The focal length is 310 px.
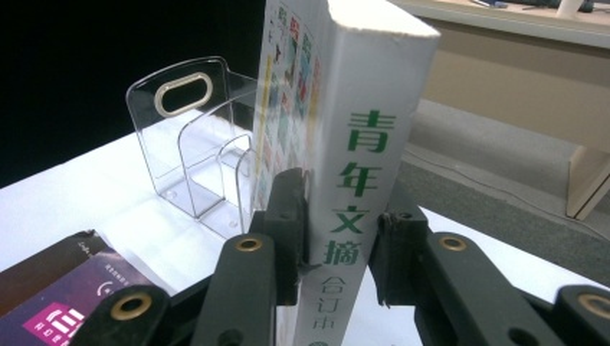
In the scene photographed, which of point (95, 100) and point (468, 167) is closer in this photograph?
point (95, 100)

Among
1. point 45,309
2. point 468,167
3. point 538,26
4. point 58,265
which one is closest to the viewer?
point 45,309

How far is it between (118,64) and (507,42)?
150.4cm

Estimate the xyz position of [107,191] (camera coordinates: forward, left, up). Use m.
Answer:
(0.408, 0.259, -0.023)

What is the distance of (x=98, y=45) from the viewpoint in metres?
1.137

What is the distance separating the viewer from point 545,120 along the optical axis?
1247mm

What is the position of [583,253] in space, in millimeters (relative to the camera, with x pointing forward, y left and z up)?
(1202, -1079, -307)

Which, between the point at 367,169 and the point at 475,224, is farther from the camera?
the point at 475,224

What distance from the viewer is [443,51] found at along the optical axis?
52.37 inches

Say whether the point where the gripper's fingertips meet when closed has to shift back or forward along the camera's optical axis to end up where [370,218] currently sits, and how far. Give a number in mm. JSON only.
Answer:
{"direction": "back", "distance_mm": 34}

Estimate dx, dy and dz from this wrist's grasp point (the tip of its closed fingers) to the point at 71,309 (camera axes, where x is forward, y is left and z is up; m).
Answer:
(0.145, 0.202, -0.106)

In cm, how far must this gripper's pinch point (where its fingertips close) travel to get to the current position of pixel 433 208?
138.7

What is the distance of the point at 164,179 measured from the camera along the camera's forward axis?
40.8cm

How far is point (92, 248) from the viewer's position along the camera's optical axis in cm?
32.8

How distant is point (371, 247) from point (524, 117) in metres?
1.515

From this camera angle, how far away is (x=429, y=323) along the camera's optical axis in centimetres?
6.9

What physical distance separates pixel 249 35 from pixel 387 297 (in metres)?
1.518

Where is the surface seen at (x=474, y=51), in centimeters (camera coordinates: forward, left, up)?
(126.2, -68.8, 49.6)

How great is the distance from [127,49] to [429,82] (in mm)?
1292

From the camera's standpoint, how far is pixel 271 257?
6.5 cm

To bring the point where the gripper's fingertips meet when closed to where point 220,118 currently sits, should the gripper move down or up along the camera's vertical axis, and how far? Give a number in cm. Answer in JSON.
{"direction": "up", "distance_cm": 7.0}

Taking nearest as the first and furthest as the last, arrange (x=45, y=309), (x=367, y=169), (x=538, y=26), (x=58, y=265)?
1. (x=367, y=169)
2. (x=45, y=309)
3. (x=58, y=265)
4. (x=538, y=26)

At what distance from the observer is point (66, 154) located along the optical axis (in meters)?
1.230

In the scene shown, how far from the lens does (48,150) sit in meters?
1.166

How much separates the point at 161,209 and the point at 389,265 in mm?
365

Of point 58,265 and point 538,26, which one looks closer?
point 58,265

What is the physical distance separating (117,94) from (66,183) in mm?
1025
